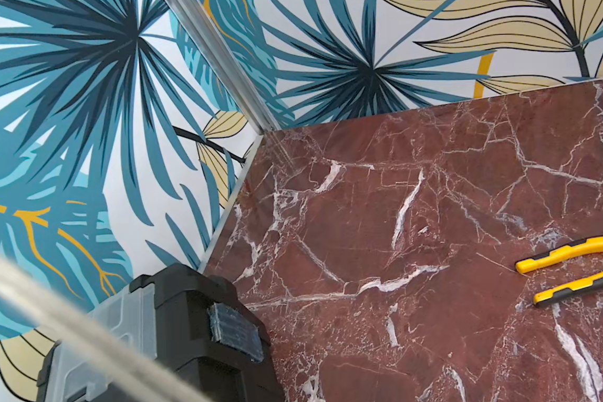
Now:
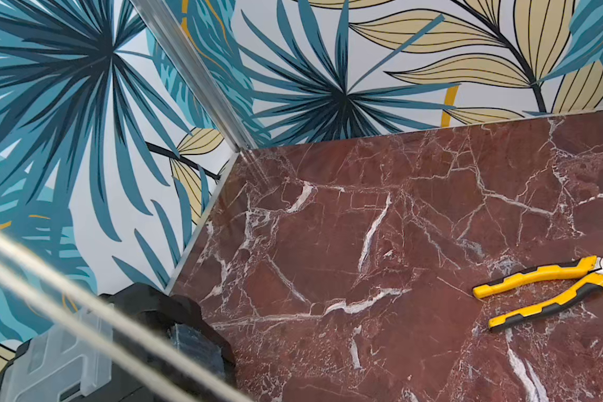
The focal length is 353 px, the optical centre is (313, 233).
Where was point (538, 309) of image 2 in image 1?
[588, 282]
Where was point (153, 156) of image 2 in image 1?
[180, 141]
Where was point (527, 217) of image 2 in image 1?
[573, 188]
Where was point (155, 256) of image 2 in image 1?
[186, 239]
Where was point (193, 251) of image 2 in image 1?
[222, 234]
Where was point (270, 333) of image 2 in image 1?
[303, 313]
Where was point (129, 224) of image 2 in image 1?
[160, 208]
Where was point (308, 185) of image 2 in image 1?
[335, 164]
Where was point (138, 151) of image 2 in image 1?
[166, 136]
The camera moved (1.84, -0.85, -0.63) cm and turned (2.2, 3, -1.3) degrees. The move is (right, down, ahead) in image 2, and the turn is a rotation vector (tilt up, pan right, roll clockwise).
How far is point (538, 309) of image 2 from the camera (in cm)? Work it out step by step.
Same point in image 1: (588, 282)
Lens distortion: small
Corrected for the turn = (588, 282) rotated by (-2.2, -3, 1.3) degrees = (560, 300)
Parallax in x = 560 - 538 = 22 px
Pixels from centre = 560 - 313 = 247 px
Depth = (focal length · move right - pixels from centre · move ahead) / parallax = (353 · 1.84 - 247 · (-0.63)) / 22 = (649.52 - (-155.61)) / 22 = 805.13 / 22 = 36.6 cm
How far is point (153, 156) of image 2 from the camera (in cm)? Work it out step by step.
Same point in image 1: (180, 141)
Lens distortion: small, but non-square pixels can throw off triangulation
Depth ≈ 61.9 cm
